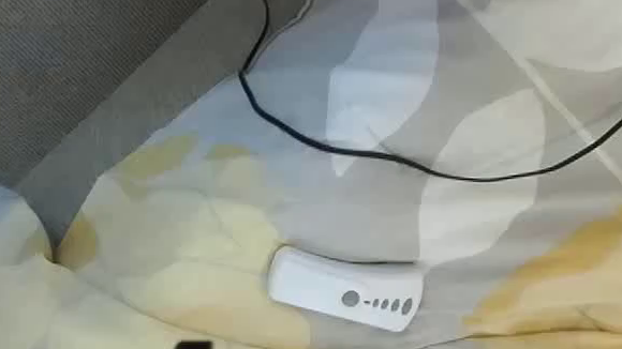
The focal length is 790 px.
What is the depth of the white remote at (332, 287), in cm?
67.9
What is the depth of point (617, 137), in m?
0.62
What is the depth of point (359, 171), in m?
0.62
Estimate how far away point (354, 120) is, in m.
0.60
